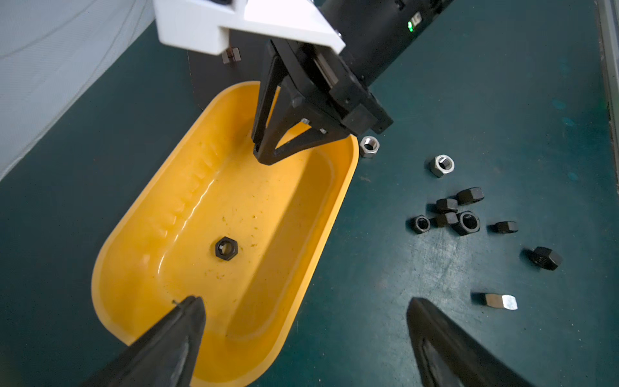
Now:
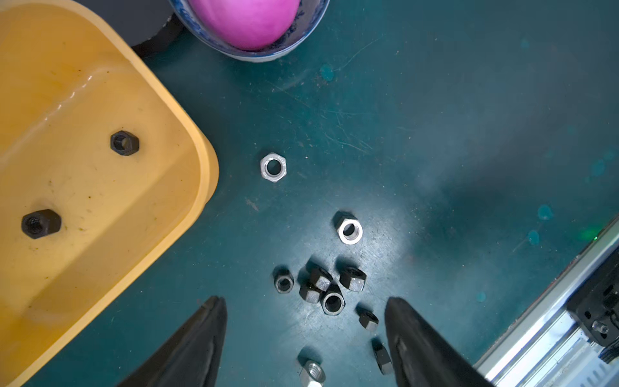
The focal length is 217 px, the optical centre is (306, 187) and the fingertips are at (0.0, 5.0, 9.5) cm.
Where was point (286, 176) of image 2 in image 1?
[377, 151]
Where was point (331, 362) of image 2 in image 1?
[504, 287]
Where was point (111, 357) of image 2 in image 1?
[308, 368]
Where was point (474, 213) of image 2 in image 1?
[514, 124]
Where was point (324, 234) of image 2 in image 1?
[426, 178]
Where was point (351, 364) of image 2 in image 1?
[522, 282]
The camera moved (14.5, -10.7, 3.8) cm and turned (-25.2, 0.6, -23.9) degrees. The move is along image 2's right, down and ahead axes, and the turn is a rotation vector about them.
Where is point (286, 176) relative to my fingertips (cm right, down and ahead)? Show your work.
In image 1: (377, 151)
Lens distortion: small
Corrected for the turn = (377, 151) rotated by (25.2, -0.6, 23.9) degrees = (417, 81)
Parallax in x = 417 - 286 = 131 px
Pixels from centre = 417 - 306 = 111 px
Depth = (focal length * move right - pixels from centre * move ahead) / parallax = (217 * 14.5 - 111 * 3.8) / 131 = (3146.5 - 421.8) / 131 = 2724.7 / 131 = 20.8 cm
Right of the camera = (x - centre x) * depth / focal length = (286 - 306) * 20.8 / 217 = -1.9 cm
Down from the camera = (y - centre y) * depth / focal length = (176 - 187) * 20.8 / 217 = -1.1 cm
Offset = (right, down, depth) - fingertips = (-1.9, -1.1, 20.8) - (0.0, 5.0, 9.5) = (-1.9, -6.1, 11.3) cm
If I closed now, would that point be between the fingertips? no
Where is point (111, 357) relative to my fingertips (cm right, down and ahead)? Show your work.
In image 1: (308, 368)
Lens distortion: small
Corrected for the turn = (308, 368) rotated by (25.2, -0.6, 23.9) degrees = (264, 234)
Parallax in x = 264 - 111 = 153 px
Pixels from centre = 264 - 306 = -42 px
Depth = (focal length * move right - pixels from centre * move ahead) / parallax = (217 * 14.5 - (-42) * 3.8) / 153 = (3146.5 - (-159.6)) / 153 = 3306.1 / 153 = 21.6 cm
Right of the camera: about -19.5 cm
Down from the camera: about 15.9 cm
Offset = (right, down, depth) - fingertips = (-19.5, 15.9, 21.6) - (0.0, 5.0, 9.5) = (-19.5, 10.9, 12.1) cm
If I closed now, would that point be between the fingertips? no
